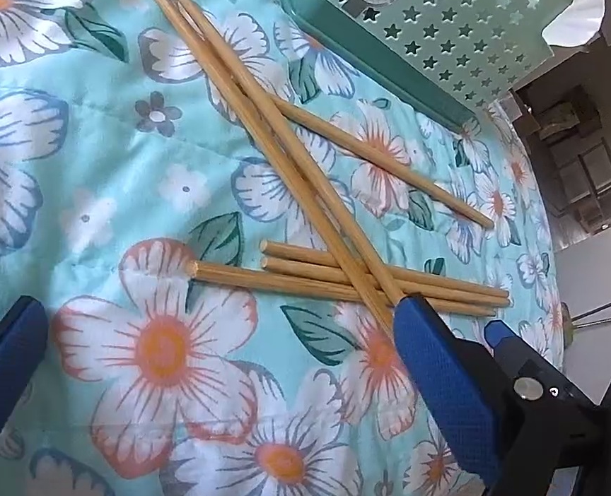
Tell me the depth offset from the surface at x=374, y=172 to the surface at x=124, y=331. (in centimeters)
-11 centimetres
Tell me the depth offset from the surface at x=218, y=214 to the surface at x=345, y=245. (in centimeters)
4 centimetres
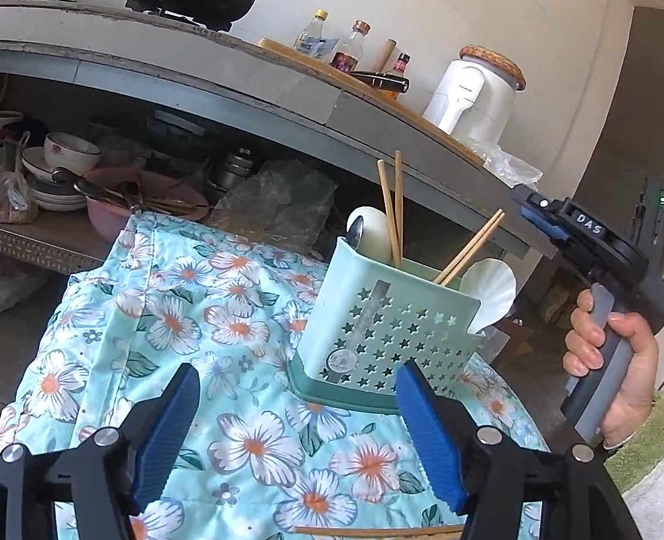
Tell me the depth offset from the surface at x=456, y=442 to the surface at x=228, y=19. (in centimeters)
46 centimetres
